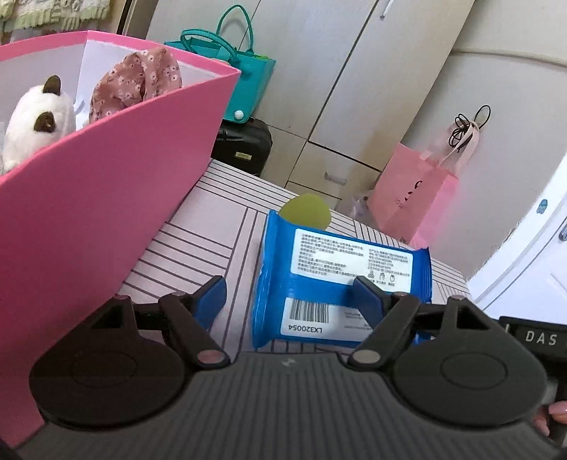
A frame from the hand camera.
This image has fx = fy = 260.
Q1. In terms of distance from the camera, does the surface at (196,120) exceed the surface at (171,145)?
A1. yes

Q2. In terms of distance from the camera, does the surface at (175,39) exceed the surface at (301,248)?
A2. yes

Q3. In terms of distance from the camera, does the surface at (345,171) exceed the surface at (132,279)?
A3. yes

